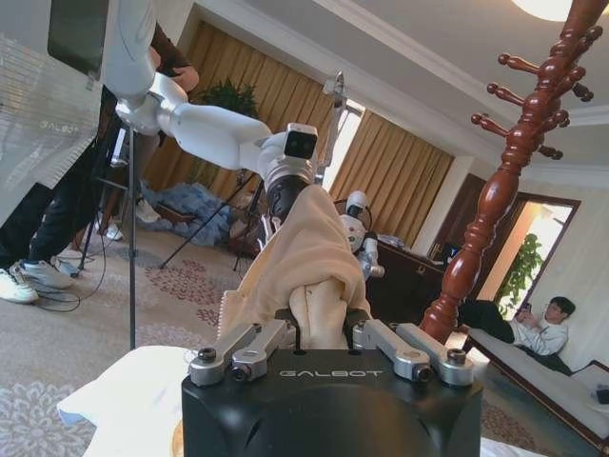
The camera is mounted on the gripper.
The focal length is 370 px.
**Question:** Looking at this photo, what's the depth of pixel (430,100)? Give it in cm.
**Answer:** 437.5

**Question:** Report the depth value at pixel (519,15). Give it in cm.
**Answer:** 253.0

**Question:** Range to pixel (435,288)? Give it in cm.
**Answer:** 354.0

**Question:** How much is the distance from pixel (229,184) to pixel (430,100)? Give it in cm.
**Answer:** 259.0

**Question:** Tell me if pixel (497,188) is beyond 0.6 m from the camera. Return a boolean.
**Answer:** True

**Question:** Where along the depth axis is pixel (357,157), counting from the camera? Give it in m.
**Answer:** 5.277

